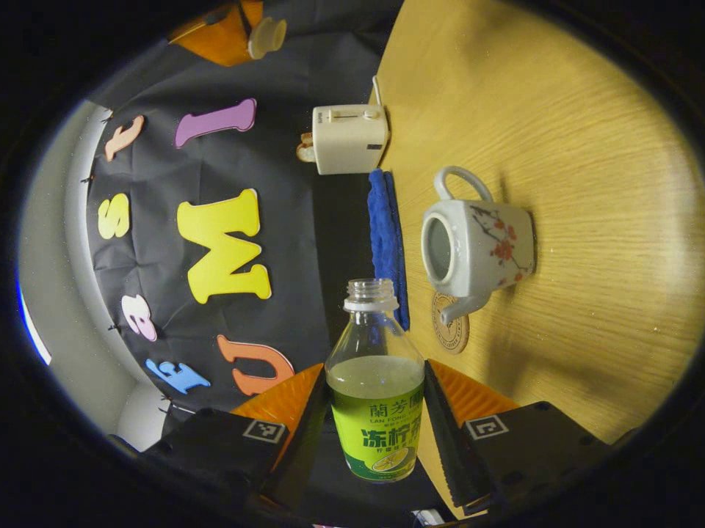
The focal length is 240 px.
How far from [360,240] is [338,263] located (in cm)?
9.4

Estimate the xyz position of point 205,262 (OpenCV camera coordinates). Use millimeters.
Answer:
(-437, -8, 594)

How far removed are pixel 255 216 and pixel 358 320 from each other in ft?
1.874

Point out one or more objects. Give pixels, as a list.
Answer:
- open teapot (479, 246)
- uncapped water bottle (376, 395)

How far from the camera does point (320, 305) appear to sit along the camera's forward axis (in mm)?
637

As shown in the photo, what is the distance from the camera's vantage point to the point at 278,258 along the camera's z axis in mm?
610

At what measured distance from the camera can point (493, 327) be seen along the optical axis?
0.149 meters

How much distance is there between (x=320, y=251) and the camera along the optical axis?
2.020ft

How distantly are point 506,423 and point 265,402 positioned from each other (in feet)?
0.340

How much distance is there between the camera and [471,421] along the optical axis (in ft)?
0.193

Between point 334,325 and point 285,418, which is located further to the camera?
point 334,325

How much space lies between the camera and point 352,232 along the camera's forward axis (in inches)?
24.55

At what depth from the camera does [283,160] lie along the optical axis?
0.575 meters

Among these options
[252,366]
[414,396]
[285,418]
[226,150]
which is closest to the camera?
[285,418]

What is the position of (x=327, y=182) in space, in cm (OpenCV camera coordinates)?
(-7.2, -25.0, 59.5)

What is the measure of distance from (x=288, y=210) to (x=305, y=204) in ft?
0.163

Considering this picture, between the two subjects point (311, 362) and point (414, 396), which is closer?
point (414, 396)

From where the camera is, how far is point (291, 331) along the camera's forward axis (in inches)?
25.44
